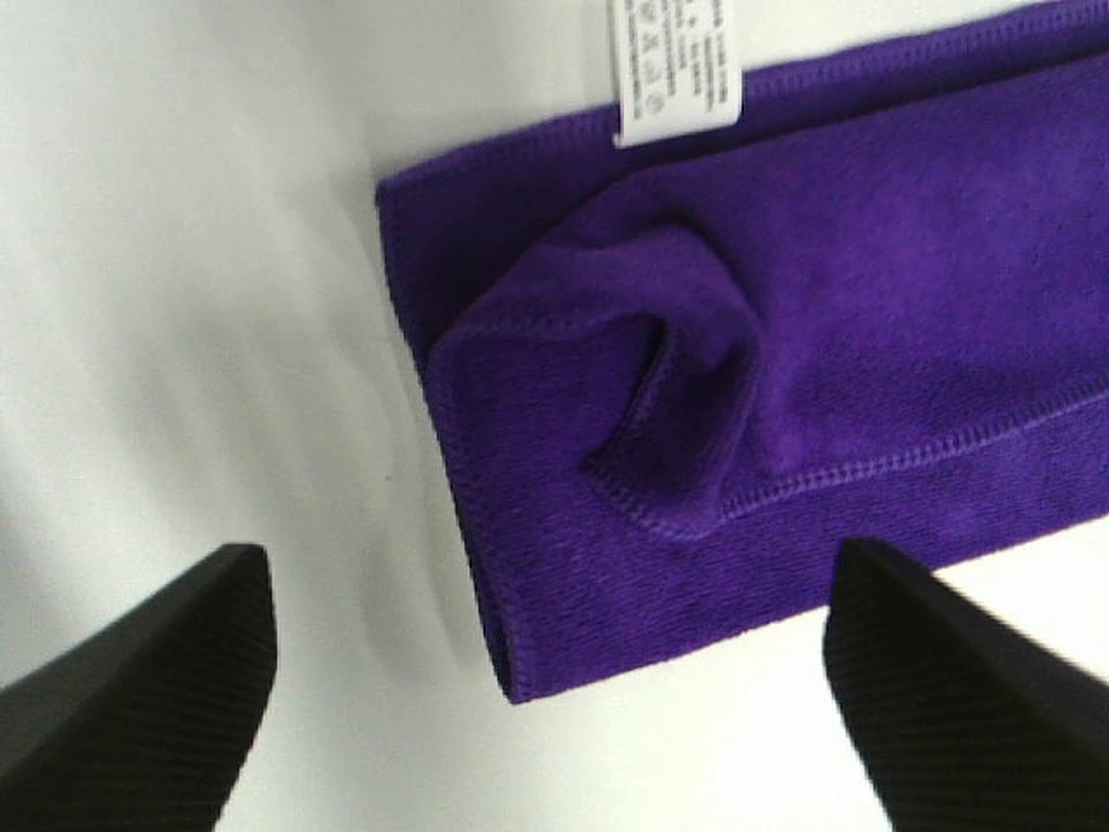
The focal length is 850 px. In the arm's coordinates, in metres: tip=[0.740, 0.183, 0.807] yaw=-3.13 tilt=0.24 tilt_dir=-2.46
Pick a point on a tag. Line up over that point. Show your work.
Tag: pixel (674, 70)
Spot straight below the gripper: (483, 452)
Offset right in the picture: about 0.043 m
Offset up in the picture: about 0.083 m
Picture right, in the arm's axes = (cos(yaw), sin(yaw)) = (cos(-3.13), sin(-3.13)) = (-1.000, -0.012)
Picture up, in the arm's axes = (-sin(yaw), cos(yaw)) = (0.012, -1.000)
Move = offset right * picture right + offset up * picture up = 0.043 * (-1.000, -0.012) + 0.083 * (0.012, -1.000) = (-0.042, -0.084) m
Goal = tip + move = (0.740, 0.183) + (-0.042, -0.084) = (0.698, 0.099) m
Distance to move = sqrt((-0.042)^2 + (-0.084)^2) = 0.094 m
Lined up already (within 0.02 m)? 0.094 >= 0.02, so no
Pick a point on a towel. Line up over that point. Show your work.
Towel: pixel (834, 295)
Spot straight below the gripper: (483, 452)
Offset right in the picture: about 0.078 m
Offset up in the picture: about 0.035 m
Picture right, in the arm's axes = (cos(yaw), sin(yaw)) = (cos(-3.13), sin(-3.13)) = (-1.000, -0.012)
Picture up, in the arm's axes = (-sin(yaw), cos(yaw)) = (0.012, -1.000)
Move = offset right * picture right + offset up * picture up = 0.078 * (-1.000, -0.012) + 0.035 * (0.012, -1.000) = (-0.078, -0.036) m
Goal = tip + move = (0.740, 0.183) + (-0.078, -0.036) = (0.662, 0.147) m
Distance to move = sqrt((-0.078)^2 + (-0.036)^2) = 0.086 m
Lined up already (within 0.02 m)? 0.086 >= 0.02, so no
